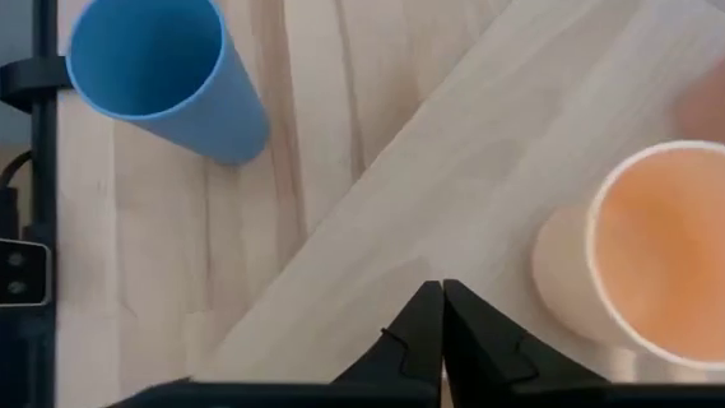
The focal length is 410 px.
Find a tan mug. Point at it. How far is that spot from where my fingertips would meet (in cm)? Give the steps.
Where the fingertips would meet: at (439, 297), depth ≈ 10.9 cm
Tan mug: at (670, 258), depth ≈ 21.0 cm
Forward = object depth - fingertip depth = 21.0 - 10.9 = 10.1 cm
Right of the fingertips ≈ 12.8 cm
Down from the fingertips ≈ -0.2 cm
Distance = sqrt(forward^2 + right^2 + down^2) = sqrt(10.1^2 + 12.8^2 + (-0.2)^2) = 16.3 cm
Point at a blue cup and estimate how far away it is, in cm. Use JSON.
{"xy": [158, 73], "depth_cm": 25.6}
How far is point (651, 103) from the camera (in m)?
0.258
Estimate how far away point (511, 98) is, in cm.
26.1
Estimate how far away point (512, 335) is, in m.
0.072
